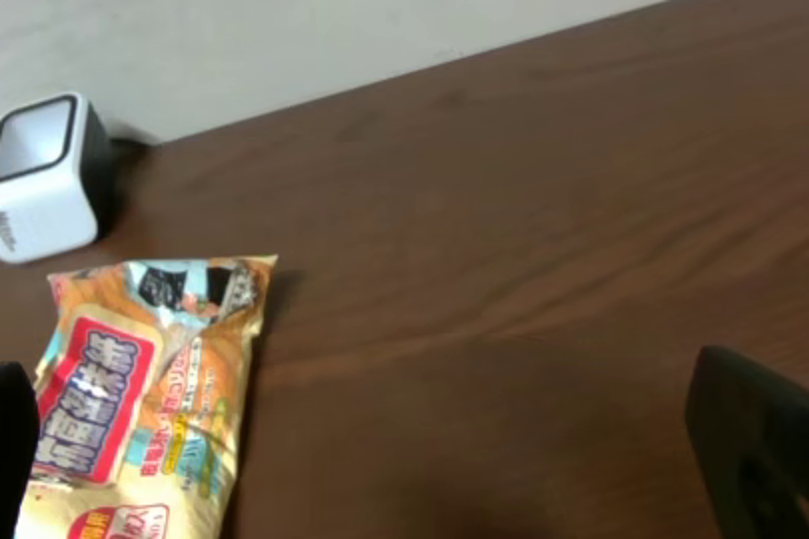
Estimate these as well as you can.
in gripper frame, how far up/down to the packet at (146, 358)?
Down 138 mm.
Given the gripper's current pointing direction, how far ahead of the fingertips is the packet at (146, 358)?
~176 mm.
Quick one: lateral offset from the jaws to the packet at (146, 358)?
Left 98 mm.
